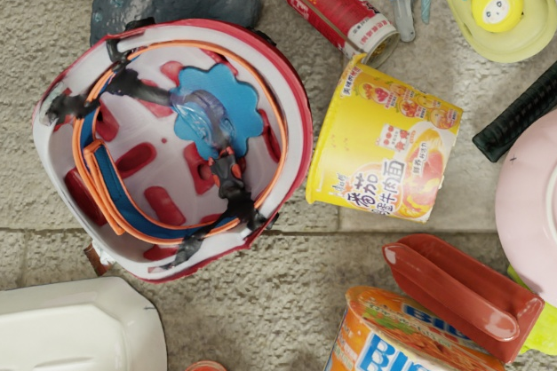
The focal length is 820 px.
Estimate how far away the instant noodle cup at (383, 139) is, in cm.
72.4
